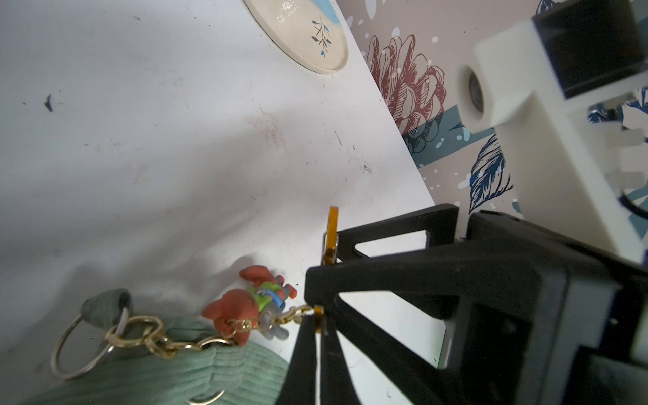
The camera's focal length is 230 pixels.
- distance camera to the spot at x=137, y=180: 6.1 inches
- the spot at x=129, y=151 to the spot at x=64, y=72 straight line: 2.3 inches
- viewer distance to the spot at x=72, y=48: 6.0 inches
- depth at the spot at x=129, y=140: 6.3 inches
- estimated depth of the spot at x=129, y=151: 6.2 inches
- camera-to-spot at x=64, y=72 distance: 5.8 inches
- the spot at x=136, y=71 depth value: 6.9 inches
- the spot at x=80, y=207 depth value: 5.2 inches
